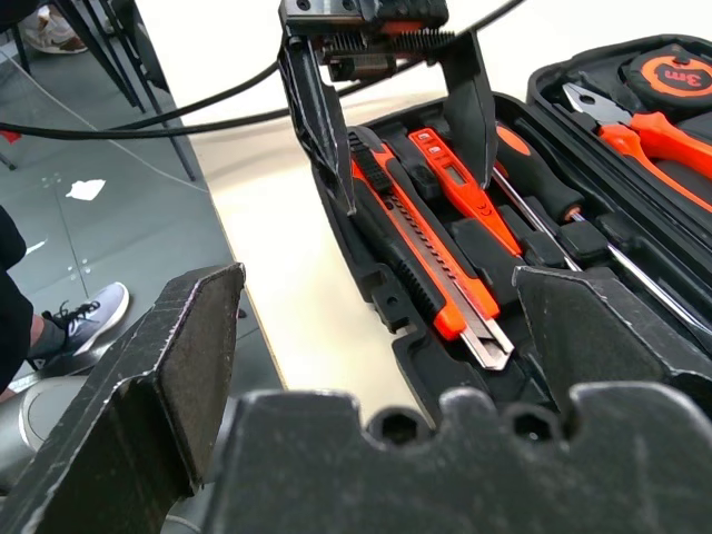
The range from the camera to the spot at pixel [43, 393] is 388 mm.
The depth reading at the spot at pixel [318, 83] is 182 mm.
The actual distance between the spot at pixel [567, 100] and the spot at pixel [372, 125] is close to 126 mm.
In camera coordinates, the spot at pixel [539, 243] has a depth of 214 mm.
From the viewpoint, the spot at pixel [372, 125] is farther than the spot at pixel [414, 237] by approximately 55 mm.
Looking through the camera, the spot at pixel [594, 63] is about 294 mm away.
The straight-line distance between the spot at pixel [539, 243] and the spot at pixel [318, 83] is 126 mm.
